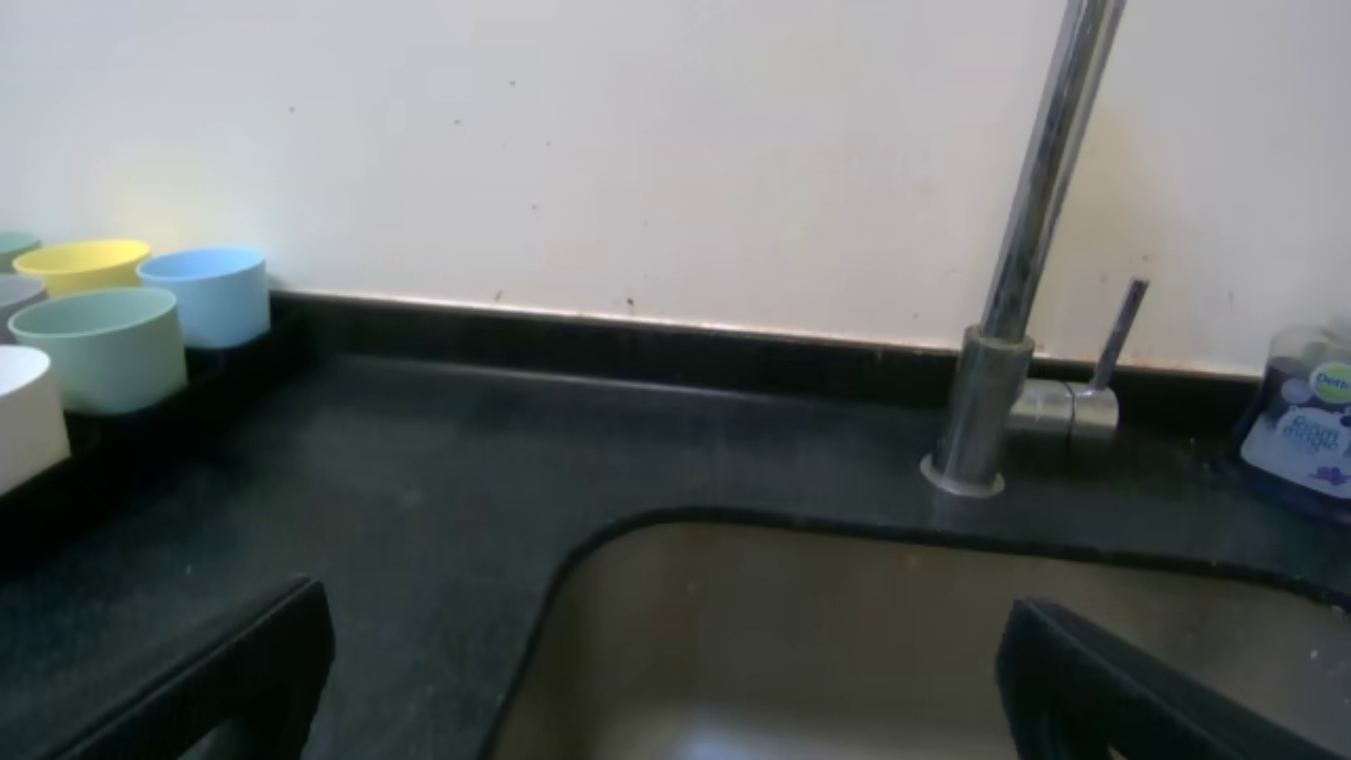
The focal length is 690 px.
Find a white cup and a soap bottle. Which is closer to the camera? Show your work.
White cup: at (34, 444), depth ≈ 31.6 cm
Soap bottle: at (1292, 440), depth ≈ 39.4 cm
Depths: 31.6 < 39.4
Closer: white cup
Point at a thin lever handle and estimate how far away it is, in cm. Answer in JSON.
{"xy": [1136, 288], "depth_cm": 34.8}
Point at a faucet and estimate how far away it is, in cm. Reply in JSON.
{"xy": [1001, 402], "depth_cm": 36.6}
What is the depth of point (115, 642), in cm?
28.2
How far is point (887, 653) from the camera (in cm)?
35.0
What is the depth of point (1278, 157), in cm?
40.2
